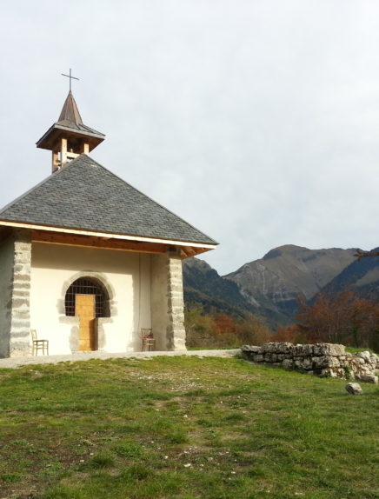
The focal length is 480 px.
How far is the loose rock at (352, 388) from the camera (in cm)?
800.0
